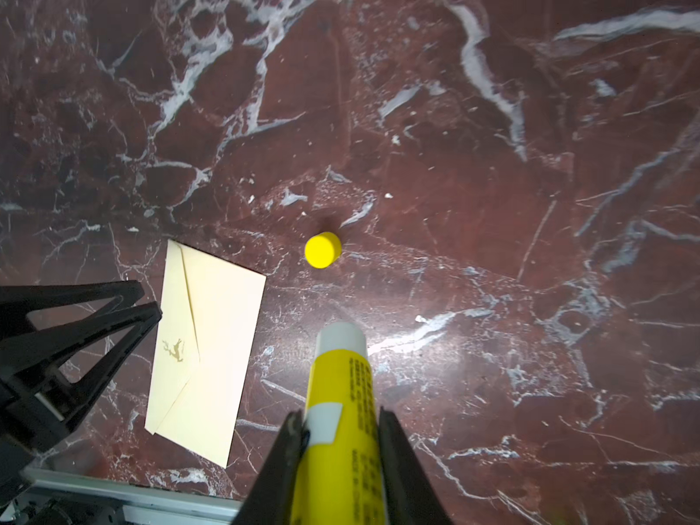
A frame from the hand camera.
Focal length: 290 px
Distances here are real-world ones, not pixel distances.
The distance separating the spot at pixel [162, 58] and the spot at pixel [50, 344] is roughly 250 mm.
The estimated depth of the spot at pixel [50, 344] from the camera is 163 mm.
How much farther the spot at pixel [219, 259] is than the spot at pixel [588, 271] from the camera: 86 mm.
